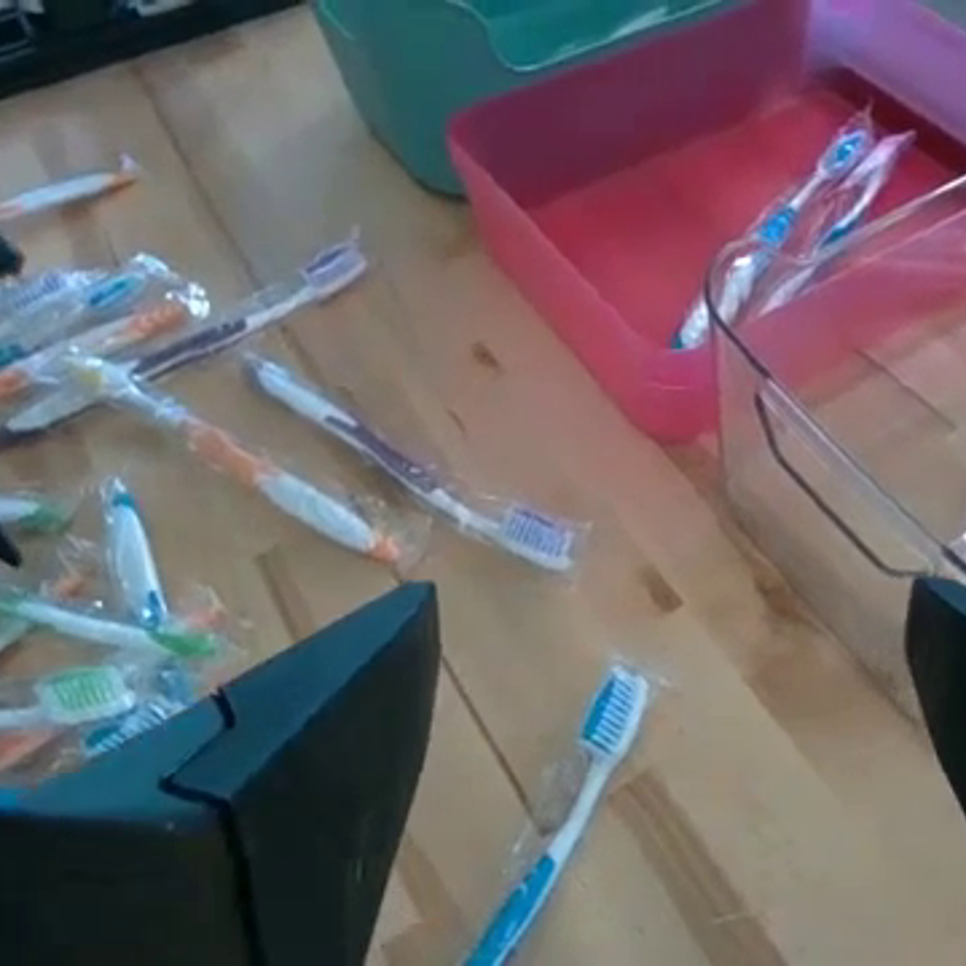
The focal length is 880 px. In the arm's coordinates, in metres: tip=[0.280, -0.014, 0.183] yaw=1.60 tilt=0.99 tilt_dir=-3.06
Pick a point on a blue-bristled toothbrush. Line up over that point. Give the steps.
Blue-bristled toothbrush: pixel (124, 532)
Where the gripper would land: (702, 914)
Offset right in the picture ≈ -0.219 m
Offset up in the picture ≈ 0.134 m
Picture right, in the arm's axes = (cos(yaw), sin(yaw)) = (cos(1.60), sin(1.60)) = (-0.029, 1.000)
Picture up, in the arm's axes = (-sin(yaw), cos(yaw)) = (-1.000, -0.029)
Move = offset right × picture right + offset up × picture up = -0.219 × (-0.029, 1.000) + 0.134 × (-1.000, -0.029) = (-0.128, -0.223) m
Target = tip + move = (0.280, -0.014) + (-0.128, -0.223) = (0.152, -0.237) m
Length of the move = √((-0.128)² + (-0.223)²) = 0.257 m
Lined up before the move (within 0.02 m)? 0.257 ≥ 0.02, so no
